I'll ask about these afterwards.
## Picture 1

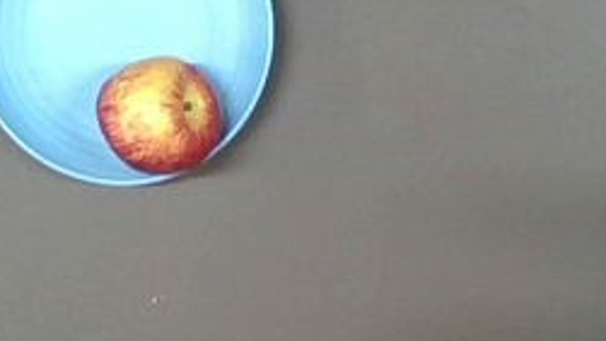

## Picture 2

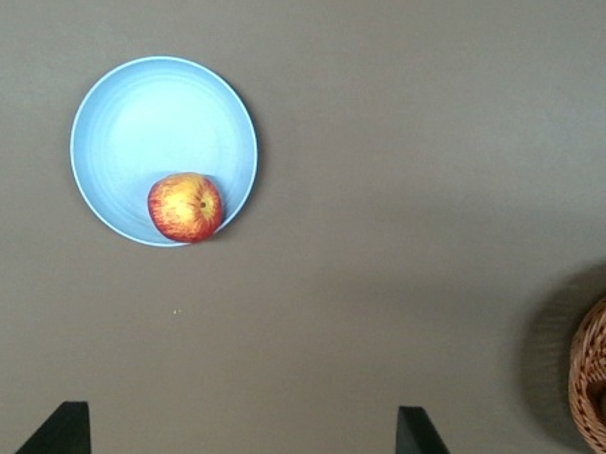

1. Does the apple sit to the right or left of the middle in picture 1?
left
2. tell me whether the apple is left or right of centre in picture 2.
left
